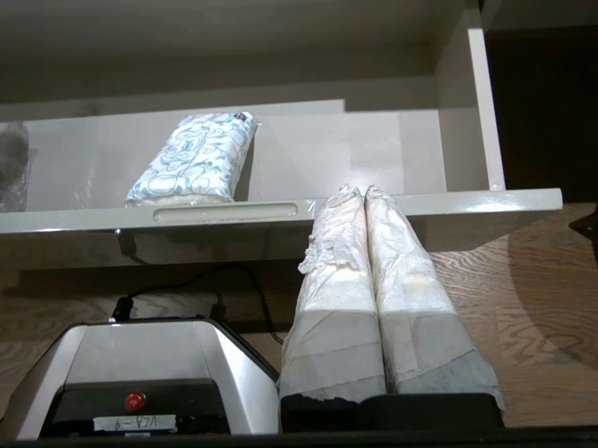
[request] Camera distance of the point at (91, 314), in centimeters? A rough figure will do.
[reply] 94
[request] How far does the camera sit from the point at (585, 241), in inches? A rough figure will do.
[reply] 33
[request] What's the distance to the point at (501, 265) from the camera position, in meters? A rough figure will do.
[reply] 0.85
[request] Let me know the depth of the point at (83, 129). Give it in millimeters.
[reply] 597
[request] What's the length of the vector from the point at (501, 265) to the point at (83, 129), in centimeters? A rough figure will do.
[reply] 83
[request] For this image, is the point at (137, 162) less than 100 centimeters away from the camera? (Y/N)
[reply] Y
